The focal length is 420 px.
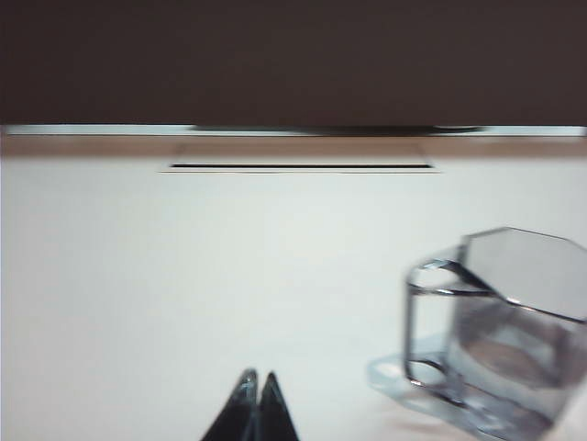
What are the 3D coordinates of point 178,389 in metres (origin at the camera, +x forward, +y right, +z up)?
(0.279, -0.082, -0.111)

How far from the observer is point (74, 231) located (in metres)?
0.454

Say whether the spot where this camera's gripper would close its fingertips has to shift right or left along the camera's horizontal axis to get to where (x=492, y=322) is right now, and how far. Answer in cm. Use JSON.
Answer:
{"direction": "right", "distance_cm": 10.5}

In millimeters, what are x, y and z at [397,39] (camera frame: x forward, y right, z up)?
(633, 146, 274)

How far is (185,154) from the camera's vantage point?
0.651 metres

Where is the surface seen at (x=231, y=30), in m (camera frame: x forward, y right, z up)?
(0.627, -0.104, 0.286)

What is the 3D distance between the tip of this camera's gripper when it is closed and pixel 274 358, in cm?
21.5

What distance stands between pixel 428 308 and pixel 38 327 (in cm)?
31.3

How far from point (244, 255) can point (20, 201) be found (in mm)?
310

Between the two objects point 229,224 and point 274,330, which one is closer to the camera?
point 274,330

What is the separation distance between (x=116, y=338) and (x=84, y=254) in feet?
0.442

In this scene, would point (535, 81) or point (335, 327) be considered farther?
point (535, 81)

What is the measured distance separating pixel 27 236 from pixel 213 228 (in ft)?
0.639

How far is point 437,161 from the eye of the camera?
0.630m

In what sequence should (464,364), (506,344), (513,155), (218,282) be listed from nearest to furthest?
(506,344) → (464,364) → (218,282) → (513,155)

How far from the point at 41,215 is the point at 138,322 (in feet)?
0.795

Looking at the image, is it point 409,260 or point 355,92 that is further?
point 355,92

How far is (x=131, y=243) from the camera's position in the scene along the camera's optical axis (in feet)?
1.423

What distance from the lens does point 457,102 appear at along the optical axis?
68.4 centimetres

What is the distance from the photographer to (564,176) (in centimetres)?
57.9

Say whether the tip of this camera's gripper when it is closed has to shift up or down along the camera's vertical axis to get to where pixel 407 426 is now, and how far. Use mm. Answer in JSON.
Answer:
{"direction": "down", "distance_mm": 87}

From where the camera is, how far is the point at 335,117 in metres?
0.698

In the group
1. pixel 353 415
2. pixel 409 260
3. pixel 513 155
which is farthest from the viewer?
pixel 513 155

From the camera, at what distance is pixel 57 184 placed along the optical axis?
0.556 meters

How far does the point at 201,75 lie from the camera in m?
0.663

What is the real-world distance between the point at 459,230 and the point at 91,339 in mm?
369

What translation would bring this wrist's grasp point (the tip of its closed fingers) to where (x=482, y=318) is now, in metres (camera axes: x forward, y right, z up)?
(0.118, 0.102, -0.011)
